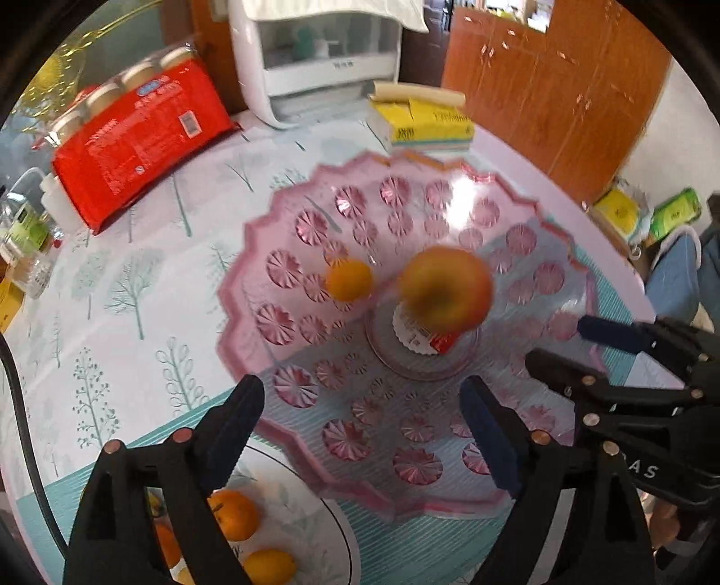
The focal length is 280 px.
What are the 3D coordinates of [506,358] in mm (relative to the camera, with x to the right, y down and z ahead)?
(117, 42, 194)

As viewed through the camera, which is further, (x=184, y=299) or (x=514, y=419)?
(x=184, y=299)

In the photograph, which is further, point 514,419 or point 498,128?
point 498,128

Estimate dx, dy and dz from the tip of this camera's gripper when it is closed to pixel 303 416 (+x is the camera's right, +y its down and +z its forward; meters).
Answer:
(-0.029, 0.025, 0.006)

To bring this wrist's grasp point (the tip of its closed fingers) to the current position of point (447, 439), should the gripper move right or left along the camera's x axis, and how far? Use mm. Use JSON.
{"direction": "right", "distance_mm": 55}

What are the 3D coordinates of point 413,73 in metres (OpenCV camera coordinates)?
(0.580, -2.431, 2.098)

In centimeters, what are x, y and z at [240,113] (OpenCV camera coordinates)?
(-23.5, -38.2, 41.6)

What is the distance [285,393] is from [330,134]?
0.373 m

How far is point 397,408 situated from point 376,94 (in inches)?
14.28

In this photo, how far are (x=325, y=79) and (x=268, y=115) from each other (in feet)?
0.331

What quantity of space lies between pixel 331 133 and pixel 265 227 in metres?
0.269

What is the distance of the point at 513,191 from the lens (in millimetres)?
211

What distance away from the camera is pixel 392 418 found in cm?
16.4

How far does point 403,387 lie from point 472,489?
3.66 inches

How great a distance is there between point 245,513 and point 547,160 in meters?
1.947

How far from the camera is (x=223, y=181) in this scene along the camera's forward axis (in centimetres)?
30.7

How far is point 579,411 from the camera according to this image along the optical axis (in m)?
0.084

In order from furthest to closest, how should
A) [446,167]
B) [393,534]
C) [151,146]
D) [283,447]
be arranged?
[151,146] → [446,167] → [393,534] → [283,447]

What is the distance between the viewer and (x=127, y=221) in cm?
28.1

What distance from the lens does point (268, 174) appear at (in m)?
0.310

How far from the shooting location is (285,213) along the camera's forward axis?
0.195 metres

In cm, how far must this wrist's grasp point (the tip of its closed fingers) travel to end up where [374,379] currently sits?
6.4

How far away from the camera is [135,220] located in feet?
0.923

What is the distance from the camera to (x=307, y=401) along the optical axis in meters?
0.148

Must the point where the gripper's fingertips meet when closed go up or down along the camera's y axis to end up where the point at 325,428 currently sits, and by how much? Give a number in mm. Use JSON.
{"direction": "down", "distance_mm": 31}

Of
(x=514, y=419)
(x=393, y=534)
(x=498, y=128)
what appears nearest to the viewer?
(x=514, y=419)

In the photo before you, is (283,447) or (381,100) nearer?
(283,447)
